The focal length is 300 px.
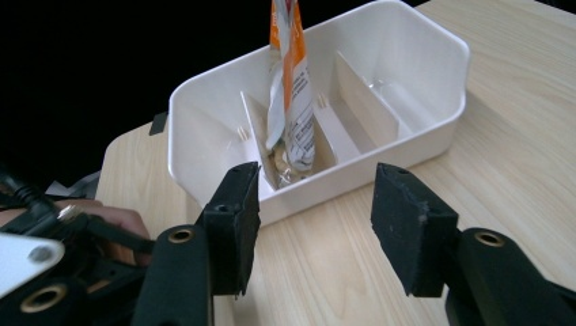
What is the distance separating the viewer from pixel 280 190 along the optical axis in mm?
225

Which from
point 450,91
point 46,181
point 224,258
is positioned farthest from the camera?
point 46,181

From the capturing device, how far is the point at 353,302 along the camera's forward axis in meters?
0.208

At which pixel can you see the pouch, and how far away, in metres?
(292,102), 0.212 metres

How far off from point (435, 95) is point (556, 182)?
110 millimetres

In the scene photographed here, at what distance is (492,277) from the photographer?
0.183ft

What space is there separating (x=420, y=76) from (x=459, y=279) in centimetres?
25.0

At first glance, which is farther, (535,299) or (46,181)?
(46,181)

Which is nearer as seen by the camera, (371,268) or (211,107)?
(371,268)

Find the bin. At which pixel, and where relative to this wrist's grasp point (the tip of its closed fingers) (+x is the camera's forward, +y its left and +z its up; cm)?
(420,136), offset (10.8, -9.1, 2.6)

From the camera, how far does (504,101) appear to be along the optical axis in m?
0.278

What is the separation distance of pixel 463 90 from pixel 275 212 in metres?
0.175

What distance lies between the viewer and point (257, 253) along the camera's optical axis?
0.255 m

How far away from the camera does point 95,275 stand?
166 millimetres

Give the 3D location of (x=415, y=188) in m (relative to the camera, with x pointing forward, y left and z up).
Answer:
(0.082, -0.036, -0.007)

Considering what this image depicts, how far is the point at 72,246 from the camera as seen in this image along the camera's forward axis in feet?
0.543

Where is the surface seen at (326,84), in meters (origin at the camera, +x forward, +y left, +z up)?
(0.329, -0.044, 0.087)

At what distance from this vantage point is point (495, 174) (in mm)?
235

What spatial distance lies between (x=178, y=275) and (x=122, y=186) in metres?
0.362
